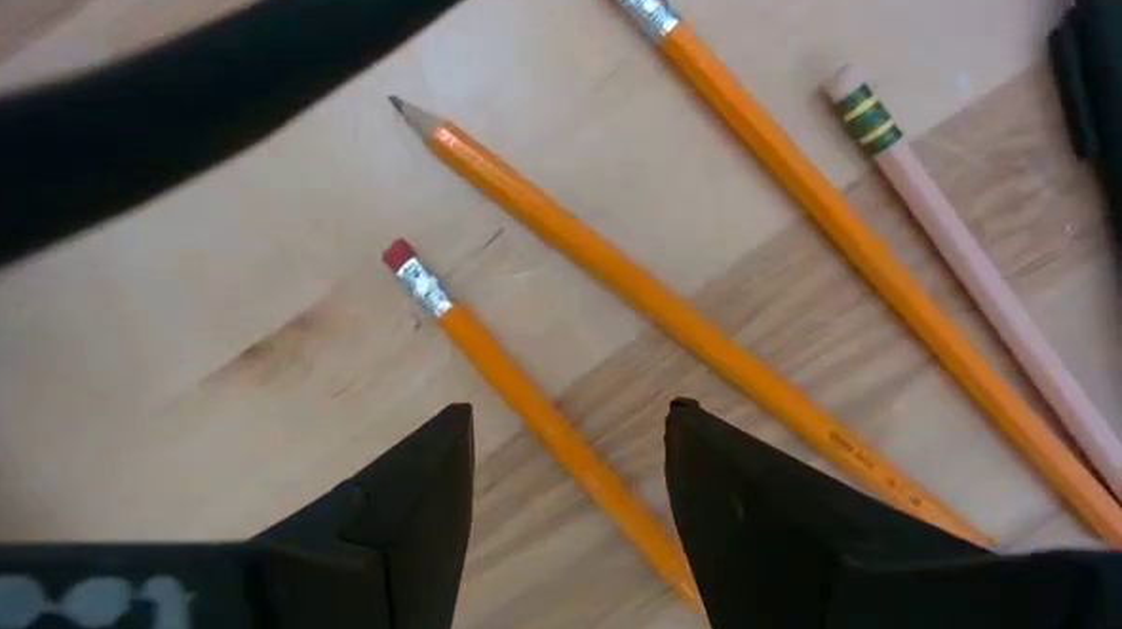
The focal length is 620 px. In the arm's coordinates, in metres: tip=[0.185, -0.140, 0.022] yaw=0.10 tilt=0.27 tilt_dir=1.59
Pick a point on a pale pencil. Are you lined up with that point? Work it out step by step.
Pale pencil: pixel (970, 261)
Spot straight below the gripper: (557, 394)
Offset right in the image ≈ 0.096 m
Offset up in the image ≈ 0.031 m
Image right, in the arm's axes = (cos(yaw), sin(yaw)) = (cos(0.10), sin(0.10)) = (0.995, 0.100)
Image up, in the arm's axes = (-sin(yaw), cos(yaw)) = (-0.100, 0.995)
Move = offset right · image right + offset up · image up = 0.096 · (0.995, 0.100) + 0.031 · (-0.100, 0.995) = (0.092, 0.040) m
New position = tip + move = (0.185, -0.140) + (0.092, 0.040) = (0.277, -0.100) m
Length of the move = √(0.092² + 0.040²) = 0.100 m
Lined up (within 0.02 m)? 0.100 ≥ 0.02, so no
